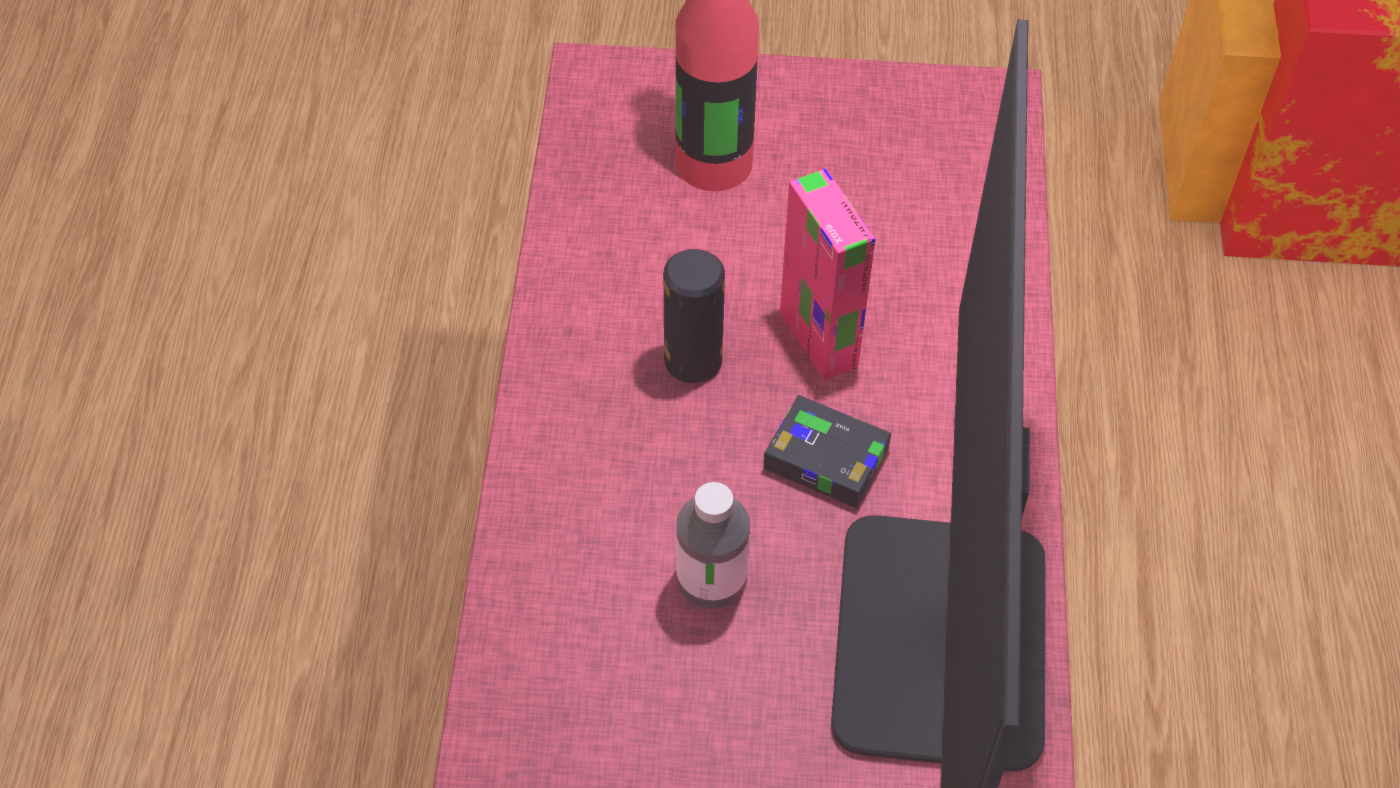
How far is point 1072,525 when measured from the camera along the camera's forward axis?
270.2 centimetres

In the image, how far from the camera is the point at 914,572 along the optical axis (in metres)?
1.57

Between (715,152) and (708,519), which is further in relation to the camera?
(715,152)

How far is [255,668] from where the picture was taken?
2559 millimetres

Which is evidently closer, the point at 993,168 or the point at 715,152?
the point at 993,168

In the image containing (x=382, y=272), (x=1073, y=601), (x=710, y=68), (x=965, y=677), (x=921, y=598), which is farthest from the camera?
(x=382, y=272)

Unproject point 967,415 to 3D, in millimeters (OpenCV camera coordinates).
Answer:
(206, 17, 1442)

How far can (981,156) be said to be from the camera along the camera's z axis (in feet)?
6.08

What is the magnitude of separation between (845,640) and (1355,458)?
1.51 metres

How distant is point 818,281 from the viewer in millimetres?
1612

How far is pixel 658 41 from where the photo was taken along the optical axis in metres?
3.26

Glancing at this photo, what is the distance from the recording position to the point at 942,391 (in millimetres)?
1689

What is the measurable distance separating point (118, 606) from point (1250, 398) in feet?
5.54

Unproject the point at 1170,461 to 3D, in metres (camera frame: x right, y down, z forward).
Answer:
(0.697, 0.100, 2.767)

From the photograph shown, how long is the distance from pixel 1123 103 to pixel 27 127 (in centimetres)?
184.9

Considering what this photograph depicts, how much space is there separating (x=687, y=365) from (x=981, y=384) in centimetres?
38.0

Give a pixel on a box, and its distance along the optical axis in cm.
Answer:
(827, 451), 161.8 cm

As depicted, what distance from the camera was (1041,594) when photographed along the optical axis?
5.113 feet
